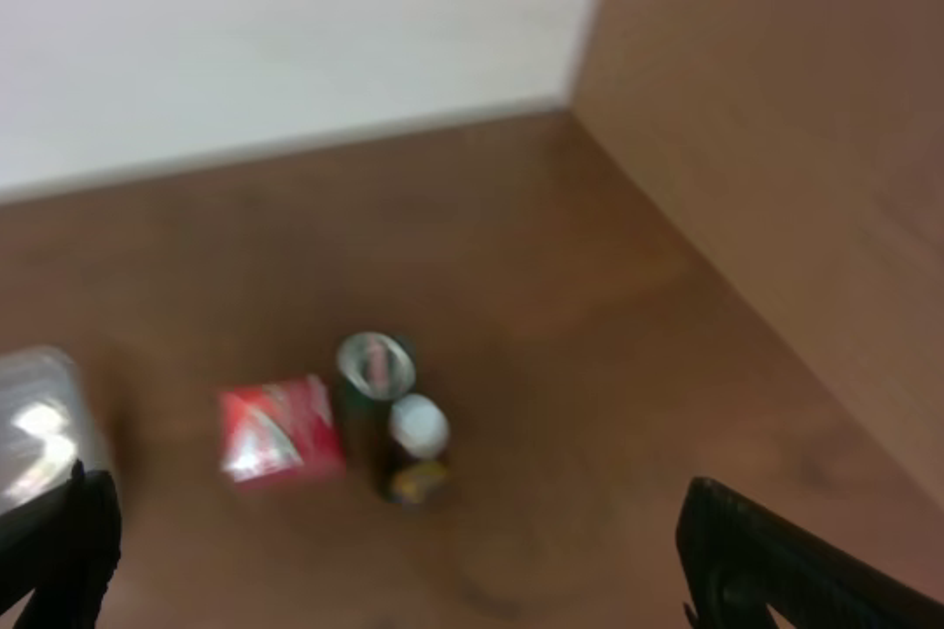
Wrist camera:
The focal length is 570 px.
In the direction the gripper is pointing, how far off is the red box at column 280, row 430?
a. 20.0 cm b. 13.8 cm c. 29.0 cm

c

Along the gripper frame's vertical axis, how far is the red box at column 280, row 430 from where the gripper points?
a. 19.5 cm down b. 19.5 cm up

a

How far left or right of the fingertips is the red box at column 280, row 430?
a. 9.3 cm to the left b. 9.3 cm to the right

a

